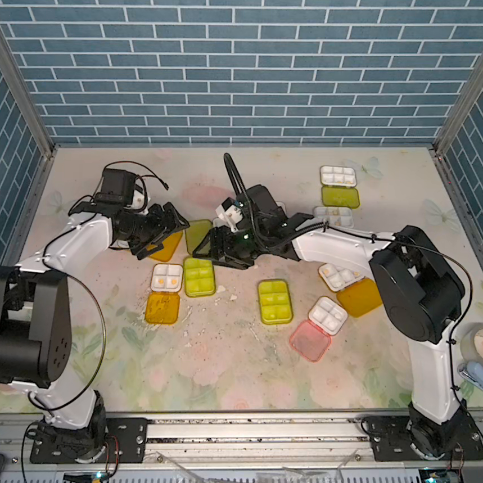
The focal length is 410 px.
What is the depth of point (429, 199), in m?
1.122
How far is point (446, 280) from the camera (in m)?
0.555
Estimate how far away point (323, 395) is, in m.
0.812
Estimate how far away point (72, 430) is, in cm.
63.4
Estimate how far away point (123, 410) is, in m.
0.791
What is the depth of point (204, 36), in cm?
100.0
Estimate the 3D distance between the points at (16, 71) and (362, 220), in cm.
96.4
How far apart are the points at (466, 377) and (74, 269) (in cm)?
78.8
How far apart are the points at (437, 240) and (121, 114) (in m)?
0.913
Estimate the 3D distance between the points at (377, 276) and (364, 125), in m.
0.766
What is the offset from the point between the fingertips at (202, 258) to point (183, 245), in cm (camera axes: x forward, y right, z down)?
10.1, -5.3, -1.3
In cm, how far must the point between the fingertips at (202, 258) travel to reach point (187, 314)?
12.7
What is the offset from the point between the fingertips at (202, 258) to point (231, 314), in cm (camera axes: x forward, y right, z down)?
-0.1, 6.5, 12.4
